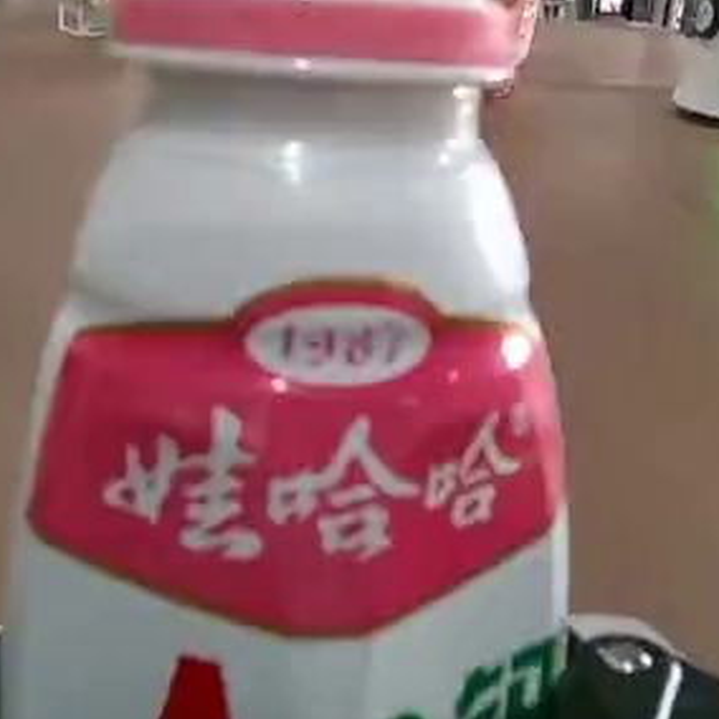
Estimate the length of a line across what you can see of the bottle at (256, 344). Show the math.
Actual span ≈ 4.5 cm
Opposite edges: (46, 344), (543, 344)
Span in the image = 543 - 46 = 497 px
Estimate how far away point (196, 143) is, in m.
0.09
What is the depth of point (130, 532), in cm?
7.9
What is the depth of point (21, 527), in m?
0.09
